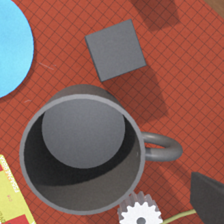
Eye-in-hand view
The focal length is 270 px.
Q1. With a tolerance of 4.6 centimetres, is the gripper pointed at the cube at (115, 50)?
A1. No

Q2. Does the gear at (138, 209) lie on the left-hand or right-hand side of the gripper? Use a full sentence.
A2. The side of the gripper that the gear at (138, 209) is on is the right.

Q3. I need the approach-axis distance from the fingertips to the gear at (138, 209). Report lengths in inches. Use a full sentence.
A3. Ignoring sideways offset, the gear at (138, 209) is ahead of the fingertips along the tool axis by 4.3 inches.

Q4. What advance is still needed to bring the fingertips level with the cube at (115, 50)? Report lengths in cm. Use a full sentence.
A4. The forward distance from the fingertips along the gripper's axis to the cube at (115, 50) is 8.8 centimetres.

